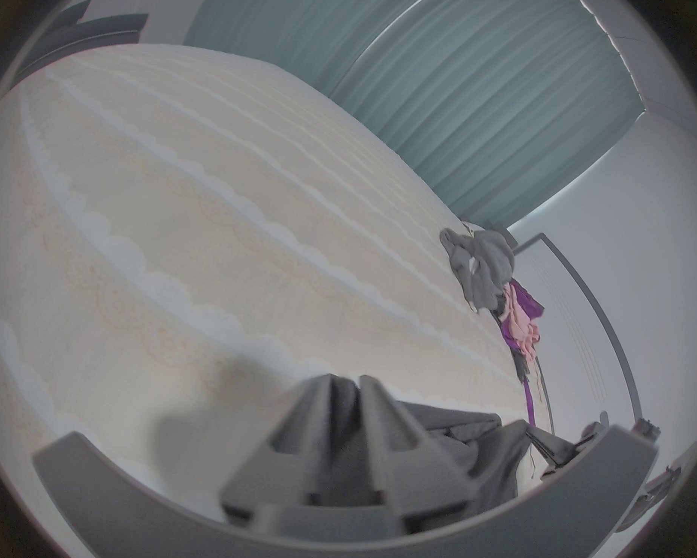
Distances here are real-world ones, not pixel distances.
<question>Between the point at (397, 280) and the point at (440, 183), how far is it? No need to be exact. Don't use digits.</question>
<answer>one thousand four hundred fifty-six millimetres</answer>
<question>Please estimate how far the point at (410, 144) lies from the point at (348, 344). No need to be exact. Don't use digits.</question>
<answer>one thousand four hundred eighty millimetres</answer>
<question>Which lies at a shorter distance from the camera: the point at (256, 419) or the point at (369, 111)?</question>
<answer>the point at (256, 419)</answer>
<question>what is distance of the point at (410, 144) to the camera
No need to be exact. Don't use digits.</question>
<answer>one thousand one hundred fifty-two millimetres</answer>
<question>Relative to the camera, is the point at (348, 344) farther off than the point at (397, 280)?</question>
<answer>no</answer>
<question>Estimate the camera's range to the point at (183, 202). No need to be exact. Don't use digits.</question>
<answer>ninety-one millimetres</answer>
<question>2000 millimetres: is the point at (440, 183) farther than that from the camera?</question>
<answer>no</answer>
